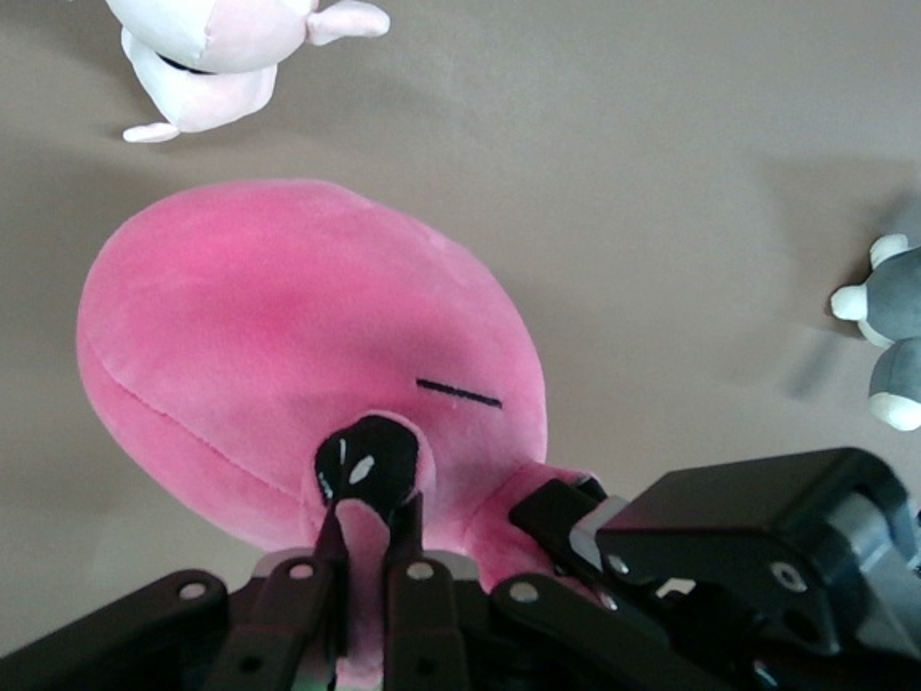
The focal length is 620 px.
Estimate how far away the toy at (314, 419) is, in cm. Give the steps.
Actual span ≈ 12.4 cm
Endpoints: (210, 519), (479, 263)
Span in pixels = √((479 - 210)² + (519 - 263)²) = 371 px
Depth = focal length · actual span / span in pixels = 620 · 12.4 / 371 = 20.7 cm
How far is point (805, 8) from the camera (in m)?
0.56
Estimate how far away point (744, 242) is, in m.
0.63
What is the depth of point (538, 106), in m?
0.50
